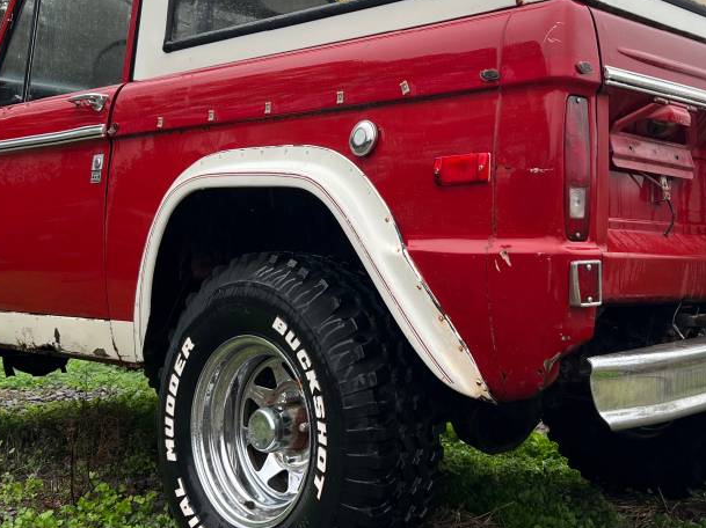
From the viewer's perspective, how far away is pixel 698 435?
12.3ft

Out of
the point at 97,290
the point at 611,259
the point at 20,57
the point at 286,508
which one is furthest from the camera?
the point at 20,57

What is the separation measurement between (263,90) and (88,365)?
216 inches

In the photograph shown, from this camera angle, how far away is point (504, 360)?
96.0 inches

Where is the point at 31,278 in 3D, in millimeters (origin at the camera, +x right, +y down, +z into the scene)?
(-1170, 50, 3843)

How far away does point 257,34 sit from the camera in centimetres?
320

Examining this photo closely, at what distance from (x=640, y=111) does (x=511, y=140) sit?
374mm

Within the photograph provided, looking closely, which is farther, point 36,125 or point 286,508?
point 36,125

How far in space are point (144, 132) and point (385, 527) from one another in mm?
1487

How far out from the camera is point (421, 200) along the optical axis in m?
2.56

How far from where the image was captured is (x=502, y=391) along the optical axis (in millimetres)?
2490

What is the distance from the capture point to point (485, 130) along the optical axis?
244 centimetres

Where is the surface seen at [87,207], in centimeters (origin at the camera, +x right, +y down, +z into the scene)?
(-90, -19, 356)

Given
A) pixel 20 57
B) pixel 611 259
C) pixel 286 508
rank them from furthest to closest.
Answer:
pixel 20 57 → pixel 286 508 → pixel 611 259

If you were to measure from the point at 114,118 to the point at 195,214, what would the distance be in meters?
0.47

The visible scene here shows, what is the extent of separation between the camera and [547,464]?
4464 mm

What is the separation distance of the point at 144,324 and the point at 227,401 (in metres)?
0.43

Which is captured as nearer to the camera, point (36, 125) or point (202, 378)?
point (202, 378)

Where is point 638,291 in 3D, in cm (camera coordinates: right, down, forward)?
(69, 6, 249)

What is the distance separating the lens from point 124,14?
374 cm

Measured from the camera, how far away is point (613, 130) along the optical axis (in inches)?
98.4

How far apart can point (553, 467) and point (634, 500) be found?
504mm

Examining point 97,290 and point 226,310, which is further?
point 97,290
